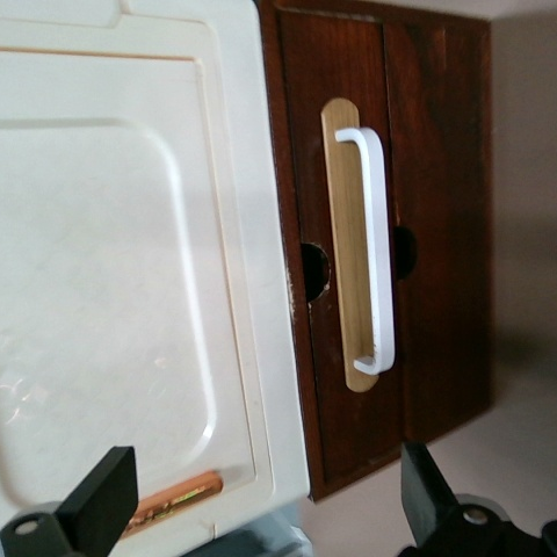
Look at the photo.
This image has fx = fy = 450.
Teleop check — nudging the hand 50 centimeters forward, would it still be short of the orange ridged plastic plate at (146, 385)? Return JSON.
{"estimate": null}

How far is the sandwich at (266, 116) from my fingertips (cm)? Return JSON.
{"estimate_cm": null}

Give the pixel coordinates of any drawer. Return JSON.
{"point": [434, 232]}

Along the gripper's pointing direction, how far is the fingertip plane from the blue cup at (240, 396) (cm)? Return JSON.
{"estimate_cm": null}

